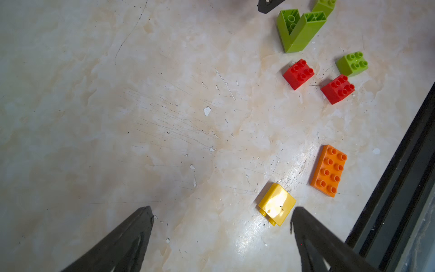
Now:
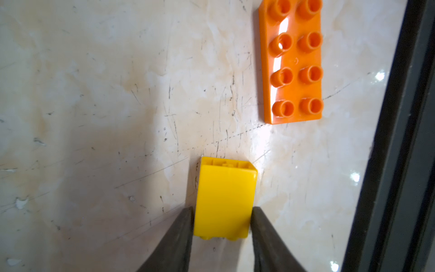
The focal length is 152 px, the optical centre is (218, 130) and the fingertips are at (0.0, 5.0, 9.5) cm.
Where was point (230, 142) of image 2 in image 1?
[293, 182]
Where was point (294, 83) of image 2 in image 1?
[328, 177]
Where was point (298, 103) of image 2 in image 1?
[327, 185]
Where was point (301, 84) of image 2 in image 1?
[330, 179]
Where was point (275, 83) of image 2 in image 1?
[321, 172]
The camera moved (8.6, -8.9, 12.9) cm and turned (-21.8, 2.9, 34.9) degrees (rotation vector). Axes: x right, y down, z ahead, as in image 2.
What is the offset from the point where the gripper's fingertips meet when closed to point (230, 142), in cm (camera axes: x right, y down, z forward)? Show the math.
Match in image 1: (293, 182)
Lens distortion: small
Corrected for the turn = (293, 182) rotated by (21.8, -2.9, -34.9) degrees = (283, 77)
Shift in y = 77 − 142 = -65 px
Pixels from centre = 77 − 130 = -53 px
Depth = (focal length × move down − pixels from centre × move ahead) ÷ shift = (152 × (-8.9) − (-53) × 12.9) ÷ (-65) = (-1352.8 − (-683.7)) ÷ (-65) = -669.1 ÷ (-65) = 10.3 cm
Right of the camera = (x − centre x) × depth ÷ focal length = (230 − 218) × 10.3 ÷ 152 = 0.8 cm
Down from the camera = (y − centre y) × depth ÷ focal length = (142 − 130) × 10.3 ÷ 152 = 0.8 cm
Offset = (right, down, depth) − fingertips = (0.8, 0.8, 10.3) − (0.0, 5.0, 9.5) = (0.8, -4.2, 0.8) cm
Would closing now pinch that exact spot? no
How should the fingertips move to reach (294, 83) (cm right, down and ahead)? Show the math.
Match in image 1: (328, 177)
Lens distortion: small, but non-square pixels can throw off triangulation
Estimated depth ≈ 8.5 cm
Right of the camera ≈ 4.2 cm
Down from the camera ≈ -2.4 cm
Offset = (right, down, depth) − fingertips = (4.2, -2.4, 8.5) − (0.0, 5.0, 9.5) = (4.2, -7.4, -1.0) cm
Would closing now pinch that exact spot? no
